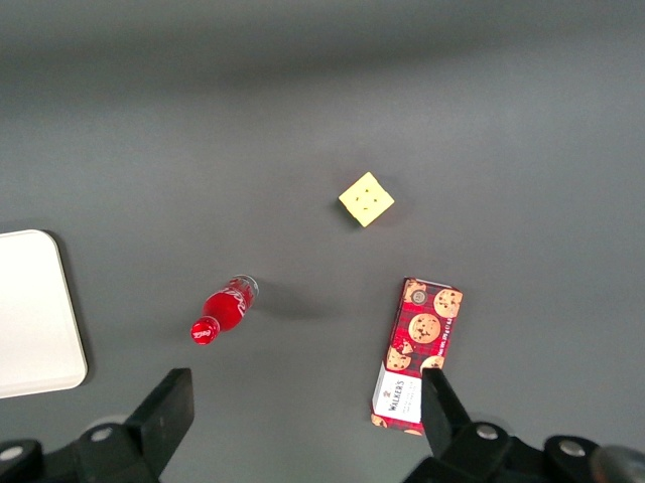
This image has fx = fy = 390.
Which side of the cap at (205, 331) would I tap, right or left as seen in the image, to move it closer to the puzzle cube at (366, 200)?
A: right
B: left
B

Poking the puzzle cube at (366, 200) so it drifts toward the bottle at (227, 306): left or right side, as the camera sees it?
A: right
B: left
A

If the camera had to face away from the cap at (205, 331), which way would it rotate, right or left?
A: right
B: left
A

